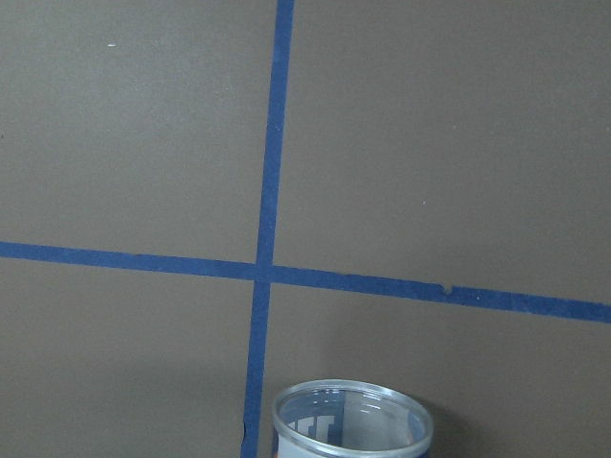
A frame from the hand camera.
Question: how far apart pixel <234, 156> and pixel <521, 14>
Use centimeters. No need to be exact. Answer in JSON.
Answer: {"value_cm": 17}

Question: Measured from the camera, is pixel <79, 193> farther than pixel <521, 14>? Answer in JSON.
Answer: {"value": true}

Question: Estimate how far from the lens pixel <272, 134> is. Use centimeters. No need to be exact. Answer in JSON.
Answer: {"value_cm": 26}

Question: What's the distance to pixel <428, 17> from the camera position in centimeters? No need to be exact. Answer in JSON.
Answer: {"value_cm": 24}

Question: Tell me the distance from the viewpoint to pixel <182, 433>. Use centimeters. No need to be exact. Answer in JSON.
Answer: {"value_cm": 27}

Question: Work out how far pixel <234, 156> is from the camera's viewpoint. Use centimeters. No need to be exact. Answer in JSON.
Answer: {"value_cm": 26}

